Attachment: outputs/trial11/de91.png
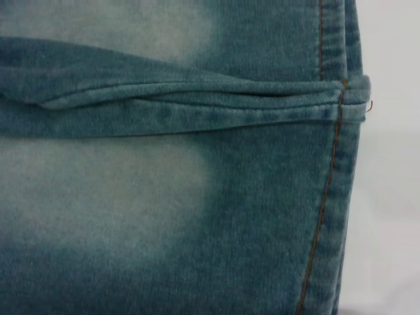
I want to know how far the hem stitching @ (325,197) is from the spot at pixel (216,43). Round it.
Around 5 inches.
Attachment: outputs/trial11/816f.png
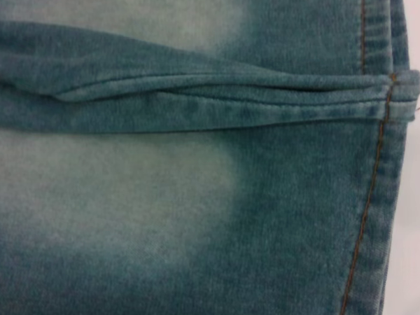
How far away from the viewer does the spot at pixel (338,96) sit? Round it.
8 inches from the camera.
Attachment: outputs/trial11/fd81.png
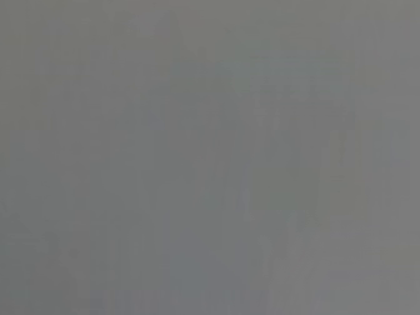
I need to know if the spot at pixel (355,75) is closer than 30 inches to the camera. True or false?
True.
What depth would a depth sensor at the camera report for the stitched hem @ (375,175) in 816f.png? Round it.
Around 8 inches.
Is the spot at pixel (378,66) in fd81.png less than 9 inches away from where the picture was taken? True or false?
False.
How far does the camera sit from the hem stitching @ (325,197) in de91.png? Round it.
Maybe 9 inches.
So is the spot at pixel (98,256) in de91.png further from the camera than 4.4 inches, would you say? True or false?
True.
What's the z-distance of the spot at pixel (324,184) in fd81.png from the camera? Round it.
About 15 inches.
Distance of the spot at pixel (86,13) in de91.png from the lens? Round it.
Around 11 inches.
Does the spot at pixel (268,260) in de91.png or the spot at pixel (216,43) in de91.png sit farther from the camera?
The spot at pixel (216,43) in de91.png.
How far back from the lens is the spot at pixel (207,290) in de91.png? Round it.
Roughly 8 inches from the viewpoint.
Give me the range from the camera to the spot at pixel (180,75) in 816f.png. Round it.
The spot at pixel (180,75) in 816f.png sits about 8 inches away.
